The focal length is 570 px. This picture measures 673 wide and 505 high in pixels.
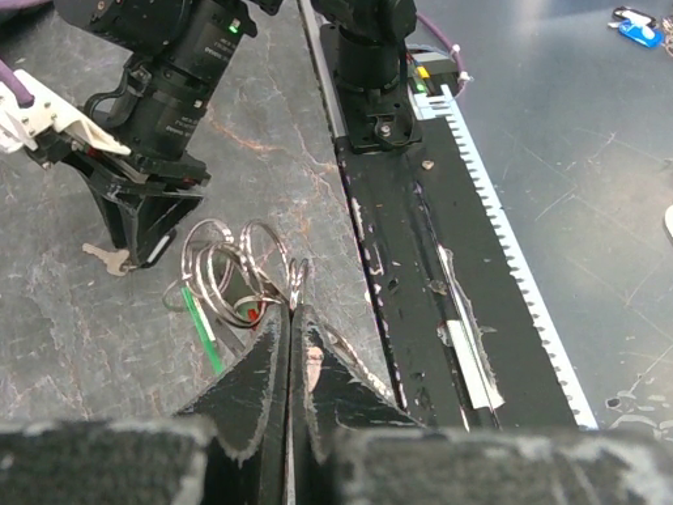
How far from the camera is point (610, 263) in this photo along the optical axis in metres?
0.472

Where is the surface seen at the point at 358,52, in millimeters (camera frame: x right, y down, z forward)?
(20, -186, 528)

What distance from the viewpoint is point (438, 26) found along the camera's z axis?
0.654 metres

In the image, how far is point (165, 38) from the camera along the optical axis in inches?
12.61

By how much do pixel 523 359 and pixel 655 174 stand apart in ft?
0.783

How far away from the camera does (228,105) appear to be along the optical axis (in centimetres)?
57.6

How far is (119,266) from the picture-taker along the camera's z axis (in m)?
0.460

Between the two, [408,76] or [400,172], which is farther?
[408,76]

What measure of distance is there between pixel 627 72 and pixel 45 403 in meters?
0.635

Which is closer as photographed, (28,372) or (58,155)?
(58,155)

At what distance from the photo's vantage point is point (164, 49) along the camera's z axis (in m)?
0.330

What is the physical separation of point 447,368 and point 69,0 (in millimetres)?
339

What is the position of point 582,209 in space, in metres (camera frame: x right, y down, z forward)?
(0.212, -0.037, 0.503)

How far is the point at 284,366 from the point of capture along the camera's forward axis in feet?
0.346

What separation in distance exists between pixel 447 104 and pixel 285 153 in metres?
0.176

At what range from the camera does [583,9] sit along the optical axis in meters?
0.675

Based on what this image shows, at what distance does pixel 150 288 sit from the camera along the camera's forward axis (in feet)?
1.481

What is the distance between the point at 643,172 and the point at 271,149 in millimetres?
343

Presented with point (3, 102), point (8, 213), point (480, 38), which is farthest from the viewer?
point (480, 38)

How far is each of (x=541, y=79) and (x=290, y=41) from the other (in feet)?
0.906

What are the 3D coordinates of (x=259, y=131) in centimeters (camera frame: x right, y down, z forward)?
(-7.7, -12.0, 55.5)

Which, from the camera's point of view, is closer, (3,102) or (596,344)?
(3,102)

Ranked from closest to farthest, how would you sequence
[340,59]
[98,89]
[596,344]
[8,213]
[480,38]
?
[596,344] < [8,213] < [340,59] < [98,89] < [480,38]
